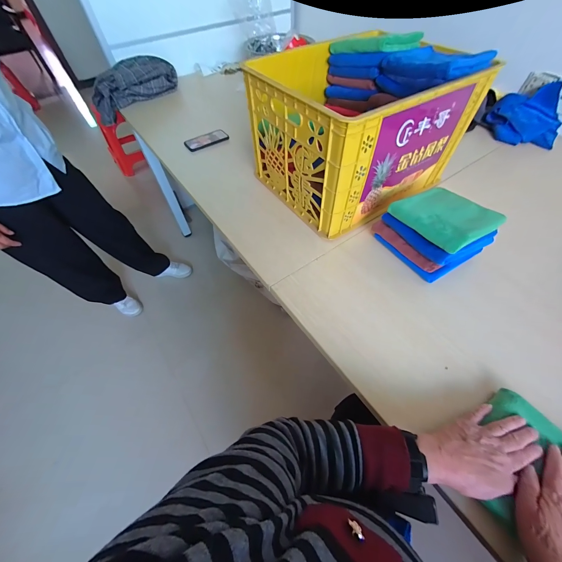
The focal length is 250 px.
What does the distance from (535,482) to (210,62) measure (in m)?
2.10

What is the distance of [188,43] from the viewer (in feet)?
4.76

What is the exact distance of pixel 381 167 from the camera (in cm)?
55.7

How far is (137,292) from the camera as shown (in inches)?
60.74

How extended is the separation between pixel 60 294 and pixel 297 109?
180.7 centimetres

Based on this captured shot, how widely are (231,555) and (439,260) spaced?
1.790ft

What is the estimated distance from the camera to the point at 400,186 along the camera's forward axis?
676mm

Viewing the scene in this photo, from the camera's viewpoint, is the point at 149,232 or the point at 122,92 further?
the point at 149,232

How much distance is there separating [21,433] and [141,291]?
3.098ft

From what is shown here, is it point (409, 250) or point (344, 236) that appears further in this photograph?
point (344, 236)

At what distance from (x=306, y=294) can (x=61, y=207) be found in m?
0.99

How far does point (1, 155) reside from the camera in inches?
28.28

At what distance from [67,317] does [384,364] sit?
190.2 centimetres

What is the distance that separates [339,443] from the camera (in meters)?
0.32

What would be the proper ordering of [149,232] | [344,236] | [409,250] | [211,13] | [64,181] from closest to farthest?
1. [409,250]
2. [344,236]
3. [64,181]
4. [211,13]
5. [149,232]

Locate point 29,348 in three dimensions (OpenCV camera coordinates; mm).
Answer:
(-1507, 405, 1518)

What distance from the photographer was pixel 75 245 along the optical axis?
1.04 m

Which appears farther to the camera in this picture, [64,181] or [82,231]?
[82,231]

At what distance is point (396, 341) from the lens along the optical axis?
489mm

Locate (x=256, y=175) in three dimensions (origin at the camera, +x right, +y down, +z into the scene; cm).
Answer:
(-7.9, -34.0, 81.8)

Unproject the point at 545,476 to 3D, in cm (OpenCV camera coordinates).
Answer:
(35.4, 26.2, 33.9)

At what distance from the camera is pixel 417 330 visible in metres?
0.50

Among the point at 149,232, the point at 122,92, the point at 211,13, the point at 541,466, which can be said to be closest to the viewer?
the point at 541,466
